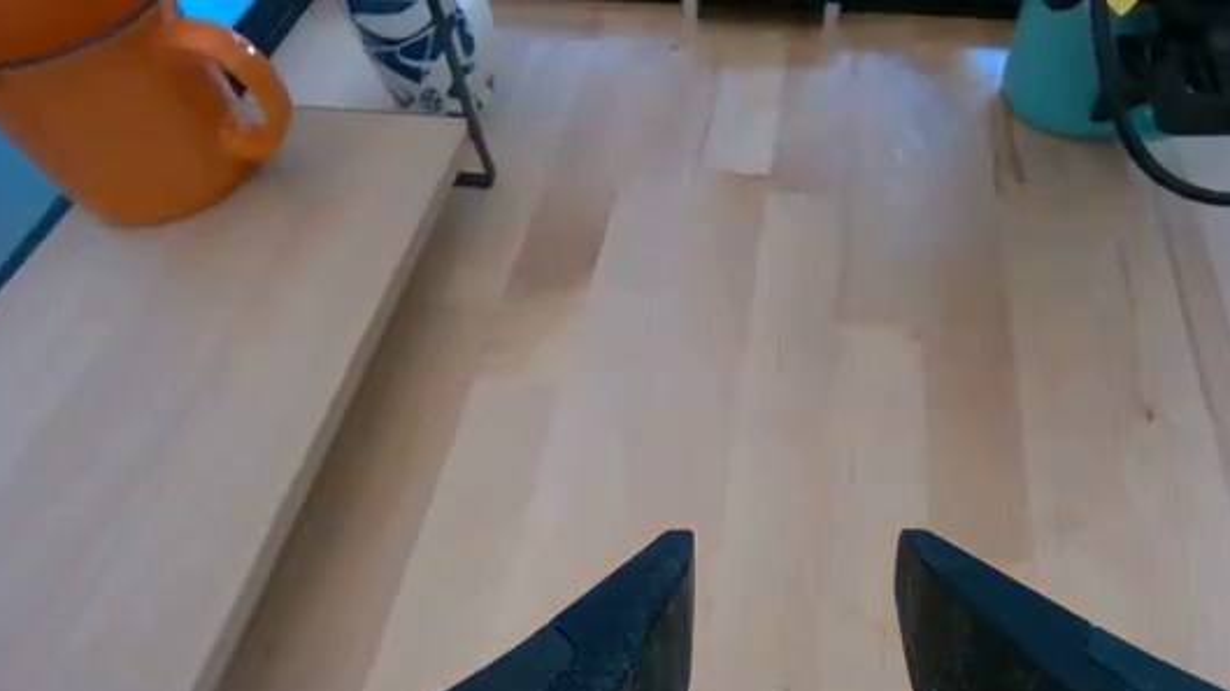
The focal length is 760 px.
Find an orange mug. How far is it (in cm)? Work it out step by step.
Pixel: (115, 108)
Endpoints: (32, 158), (273, 67)
Size in the image = sqrt((273 - 32)^2 + (158 - 67)^2) = 258 px
Physical size: about 12.4 cm
Depth = focal length * physical size / size in the image = 760 * 12.4 / 258 = 36.5 cm
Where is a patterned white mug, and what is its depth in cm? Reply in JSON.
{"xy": [419, 94], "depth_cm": 48.1}
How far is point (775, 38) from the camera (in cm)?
55.2
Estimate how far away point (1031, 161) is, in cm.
47.4
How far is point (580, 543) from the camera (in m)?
0.343
